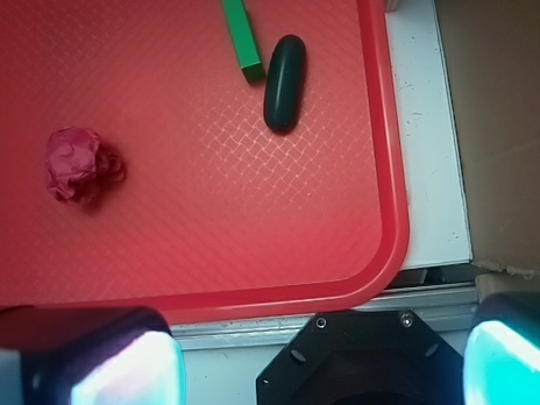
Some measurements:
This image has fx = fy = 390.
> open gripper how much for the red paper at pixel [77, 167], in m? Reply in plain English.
The red paper at pixel [77, 167] is roughly 0.055m across.
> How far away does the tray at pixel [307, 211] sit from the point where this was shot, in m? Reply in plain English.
Seen from the camera, the tray at pixel [307, 211] lies at a depth of 0.293m.
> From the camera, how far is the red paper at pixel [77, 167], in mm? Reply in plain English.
In camera coordinates, the red paper at pixel [77, 167] has a depth of 267mm.
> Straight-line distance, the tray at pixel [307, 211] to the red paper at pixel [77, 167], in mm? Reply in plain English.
The tray at pixel [307, 211] and the red paper at pixel [77, 167] are 169mm apart.
